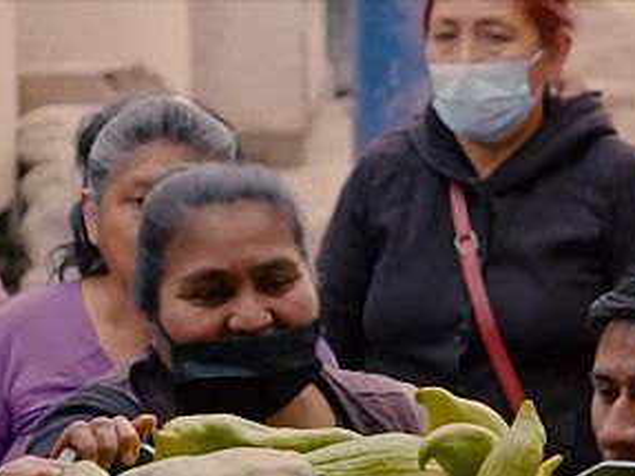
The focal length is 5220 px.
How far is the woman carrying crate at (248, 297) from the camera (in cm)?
515.5
